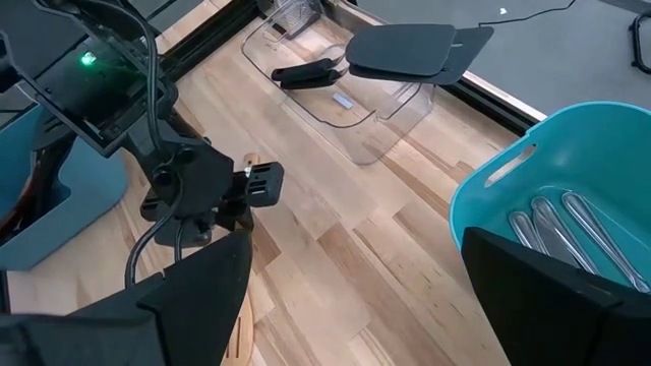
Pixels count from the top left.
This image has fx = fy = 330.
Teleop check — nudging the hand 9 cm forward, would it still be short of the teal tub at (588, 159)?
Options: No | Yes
Yes
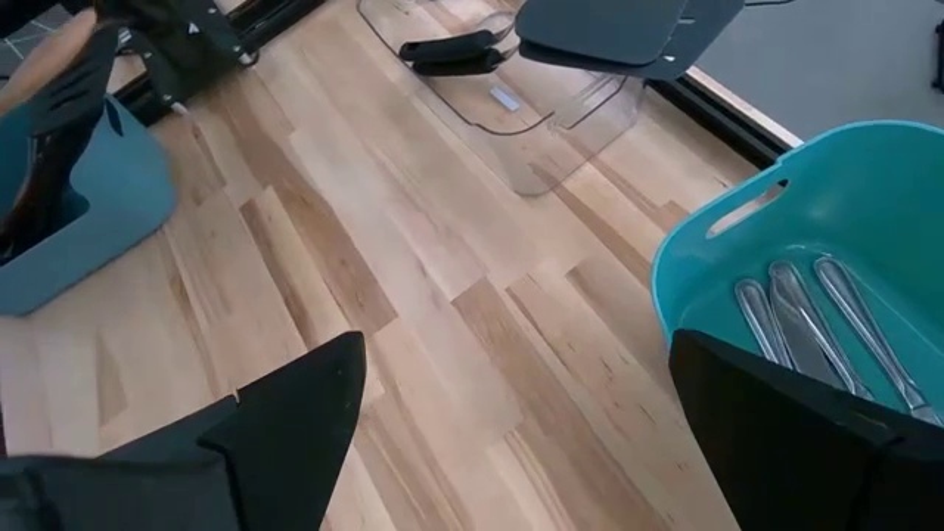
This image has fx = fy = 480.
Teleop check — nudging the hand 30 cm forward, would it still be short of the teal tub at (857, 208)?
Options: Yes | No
No
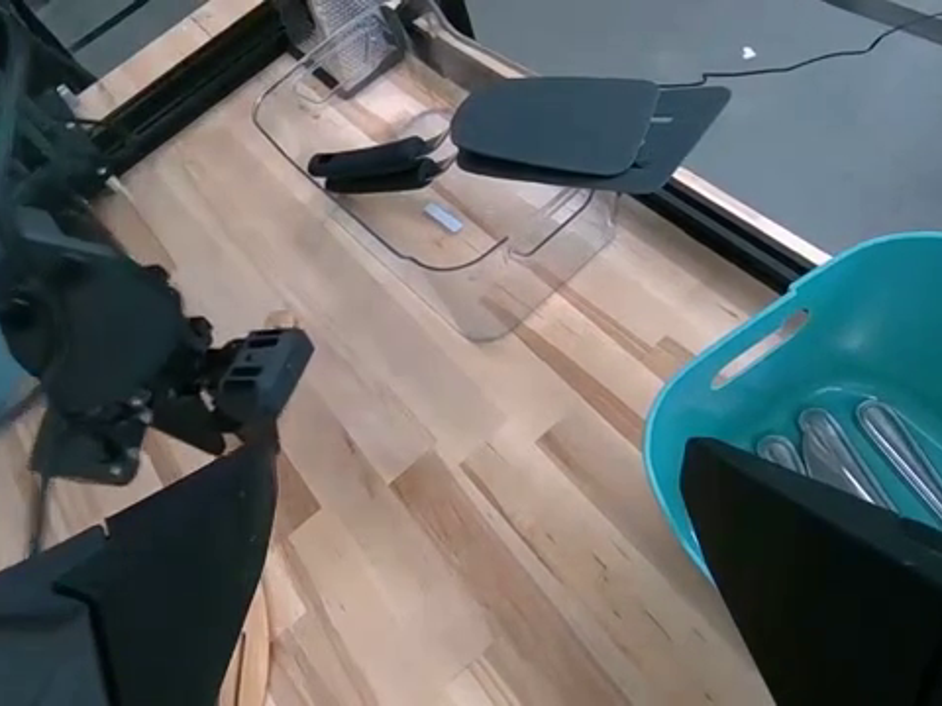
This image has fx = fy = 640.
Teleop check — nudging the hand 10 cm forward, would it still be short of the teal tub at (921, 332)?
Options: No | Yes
Yes
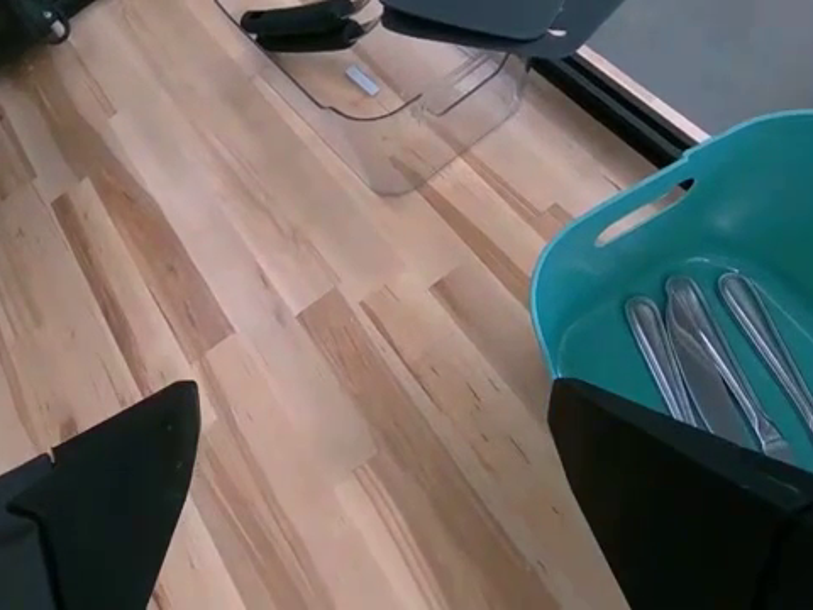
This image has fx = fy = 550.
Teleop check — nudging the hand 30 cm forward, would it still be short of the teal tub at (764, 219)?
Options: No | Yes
No
